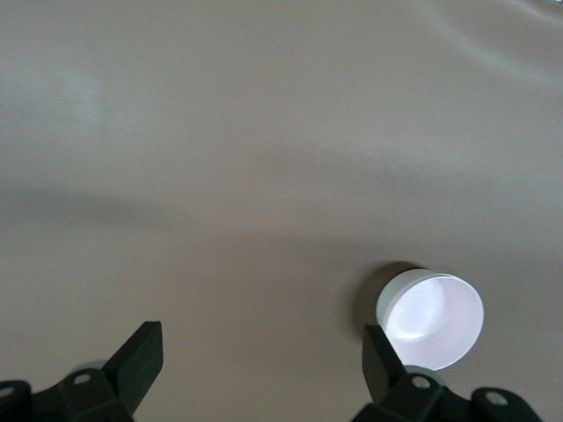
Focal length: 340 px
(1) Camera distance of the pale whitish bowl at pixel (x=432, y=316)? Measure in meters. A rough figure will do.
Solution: 0.40
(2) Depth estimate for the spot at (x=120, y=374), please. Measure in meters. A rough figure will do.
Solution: 0.12
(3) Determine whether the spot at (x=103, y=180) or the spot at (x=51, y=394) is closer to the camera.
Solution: spot at (x=51, y=394)
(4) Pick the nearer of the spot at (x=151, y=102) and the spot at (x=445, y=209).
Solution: spot at (x=151, y=102)
